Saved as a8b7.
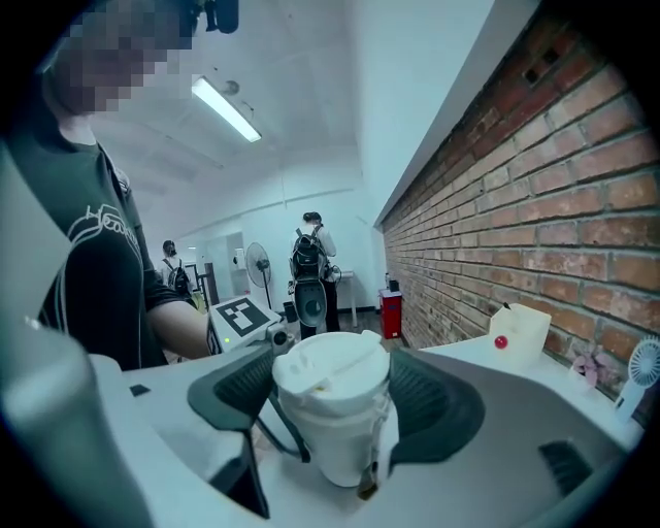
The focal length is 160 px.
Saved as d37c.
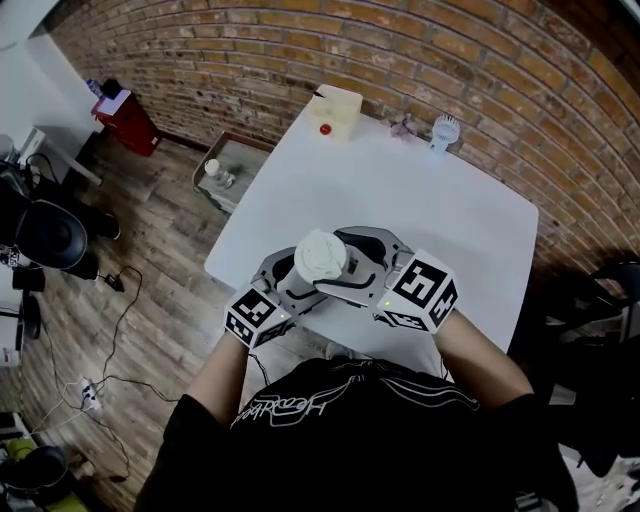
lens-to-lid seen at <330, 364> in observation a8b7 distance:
0.07 metres
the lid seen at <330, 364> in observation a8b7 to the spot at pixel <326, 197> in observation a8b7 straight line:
2.61 metres
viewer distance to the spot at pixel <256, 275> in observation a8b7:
2.45 metres
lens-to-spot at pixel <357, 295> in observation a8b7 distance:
2.48 metres
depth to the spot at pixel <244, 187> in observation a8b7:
2.56 metres
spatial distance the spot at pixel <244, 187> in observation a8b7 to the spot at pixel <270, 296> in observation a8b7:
2.12 metres
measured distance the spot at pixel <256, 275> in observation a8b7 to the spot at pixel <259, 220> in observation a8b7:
0.97 metres
